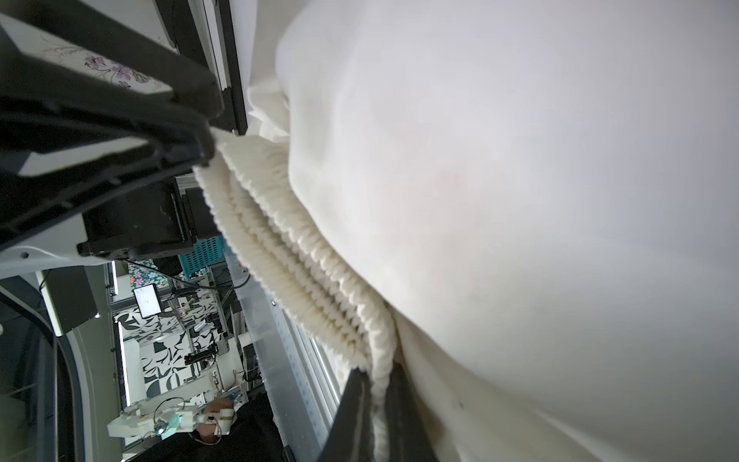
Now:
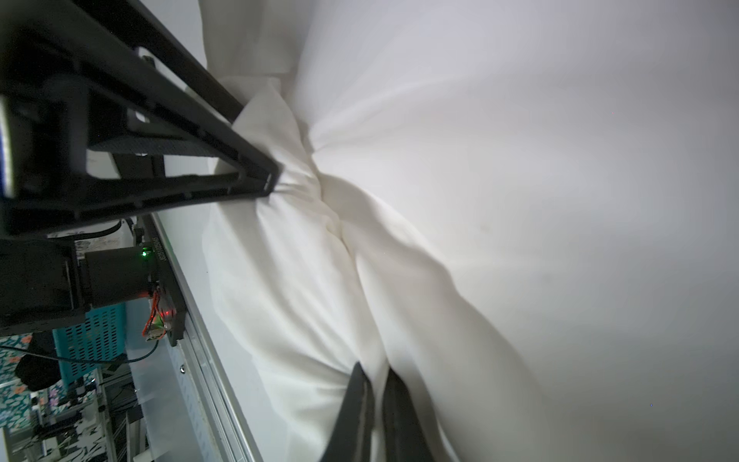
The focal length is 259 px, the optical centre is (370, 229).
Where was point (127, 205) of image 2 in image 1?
moved
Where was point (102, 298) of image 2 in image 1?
[211, 232]
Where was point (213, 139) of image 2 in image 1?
moved
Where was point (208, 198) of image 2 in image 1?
moved
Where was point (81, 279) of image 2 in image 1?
[194, 215]
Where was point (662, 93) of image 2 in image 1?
out of view
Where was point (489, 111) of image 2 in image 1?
out of view
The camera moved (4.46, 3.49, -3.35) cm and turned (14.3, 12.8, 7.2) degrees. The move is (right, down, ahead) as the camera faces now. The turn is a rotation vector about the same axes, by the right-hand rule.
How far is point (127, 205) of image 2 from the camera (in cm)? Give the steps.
Match in image 1: it moved, so can't triangulate
Estimated depth: about 9.6 cm
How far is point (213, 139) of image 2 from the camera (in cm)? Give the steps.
Match in image 1: it moved, so can't triangulate
Estimated depth: about 9.8 cm
